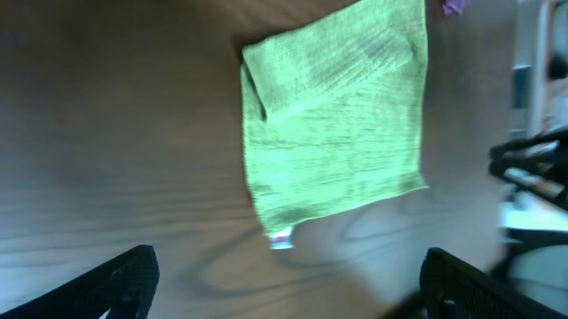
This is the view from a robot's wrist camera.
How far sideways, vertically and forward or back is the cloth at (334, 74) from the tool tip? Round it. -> Right 2 inches, then up 1 inch, then forward 11 inches
